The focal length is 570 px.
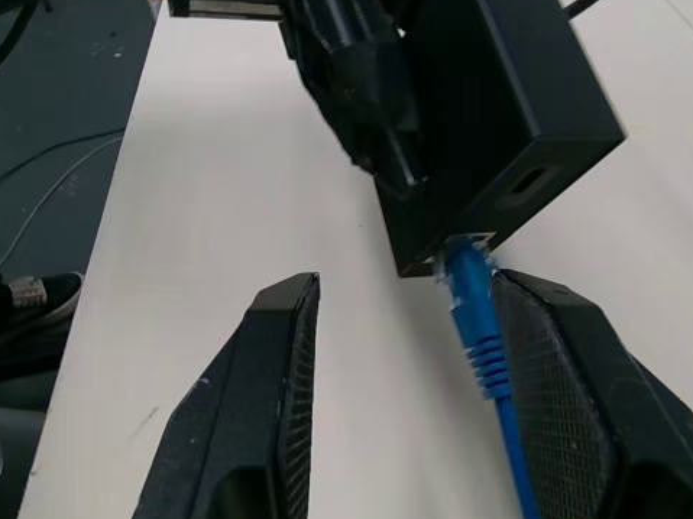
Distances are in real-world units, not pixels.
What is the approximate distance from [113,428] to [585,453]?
8.54 inches

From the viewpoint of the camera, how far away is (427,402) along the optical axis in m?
0.229

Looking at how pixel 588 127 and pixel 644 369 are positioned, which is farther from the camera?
pixel 588 127

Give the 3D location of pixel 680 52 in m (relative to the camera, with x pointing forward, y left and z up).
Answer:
(0.372, -0.223, 0.138)

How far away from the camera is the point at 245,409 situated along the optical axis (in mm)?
65

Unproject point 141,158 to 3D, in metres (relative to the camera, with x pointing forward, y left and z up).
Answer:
(0.339, 0.122, 0.061)

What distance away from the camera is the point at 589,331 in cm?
7.2

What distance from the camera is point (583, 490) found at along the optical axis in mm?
65

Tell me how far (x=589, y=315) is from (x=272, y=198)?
0.812 feet

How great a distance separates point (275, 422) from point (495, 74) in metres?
0.077

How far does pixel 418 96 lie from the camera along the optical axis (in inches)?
5.05

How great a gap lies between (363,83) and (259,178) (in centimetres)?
20.3

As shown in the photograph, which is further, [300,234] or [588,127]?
[300,234]

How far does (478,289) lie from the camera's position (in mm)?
135

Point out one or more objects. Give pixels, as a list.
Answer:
- thin bright-blue Ethernet cable [495,392]

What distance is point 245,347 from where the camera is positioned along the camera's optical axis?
0.237 feet

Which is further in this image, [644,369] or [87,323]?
[87,323]

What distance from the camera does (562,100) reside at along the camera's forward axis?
4.10 inches
